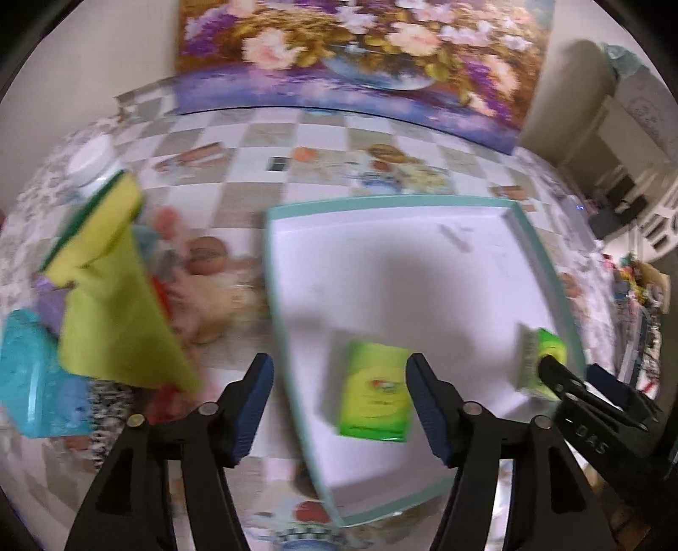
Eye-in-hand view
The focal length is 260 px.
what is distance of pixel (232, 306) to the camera Pixel (232, 306) appears at a camera distance of 187 mm.
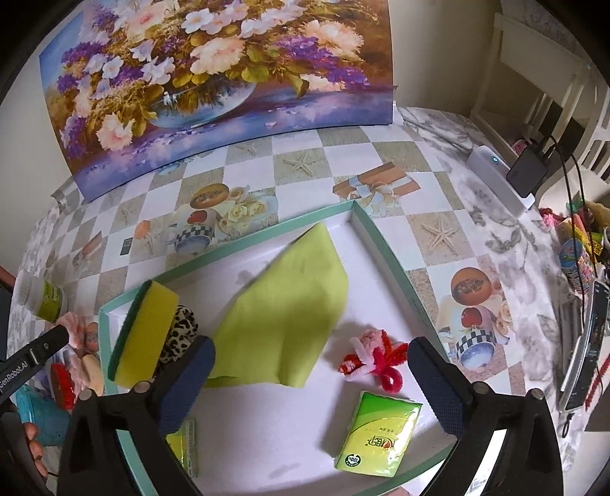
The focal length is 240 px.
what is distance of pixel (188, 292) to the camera Pixel (188, 292) appears at a camera distance of 204 mm.
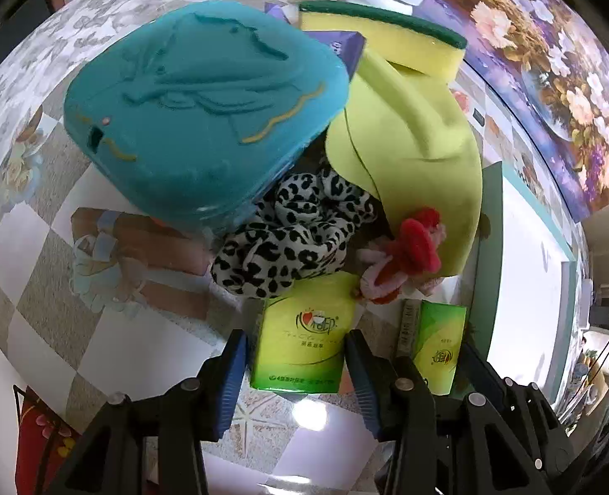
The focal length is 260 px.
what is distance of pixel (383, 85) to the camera Pixel (383, 85) appears at a camera distance of 109 mm.
